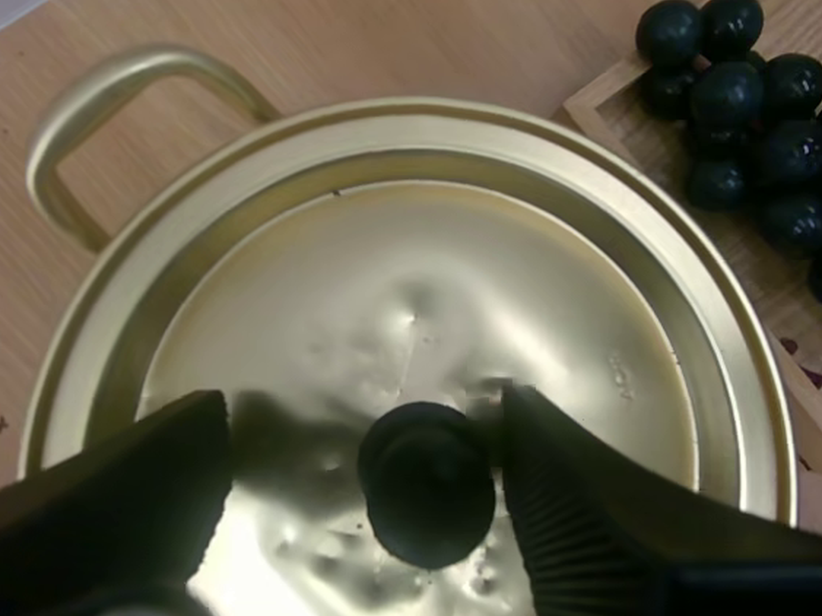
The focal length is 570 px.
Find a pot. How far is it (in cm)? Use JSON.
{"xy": [368, 257], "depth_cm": 12.7}
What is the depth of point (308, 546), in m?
0.119
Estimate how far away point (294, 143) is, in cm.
12.5
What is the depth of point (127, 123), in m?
0.198
